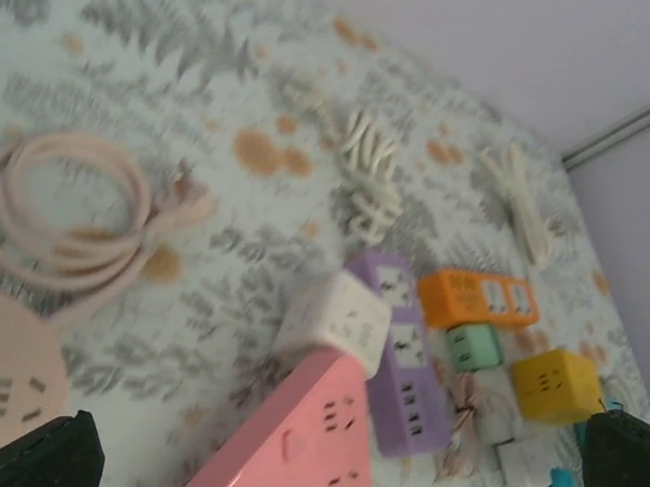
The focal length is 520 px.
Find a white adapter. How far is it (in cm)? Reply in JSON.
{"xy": [338, 314], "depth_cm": 33.5}
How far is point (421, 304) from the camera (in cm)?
48.8
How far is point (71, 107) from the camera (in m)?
0.340
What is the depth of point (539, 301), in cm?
64.1
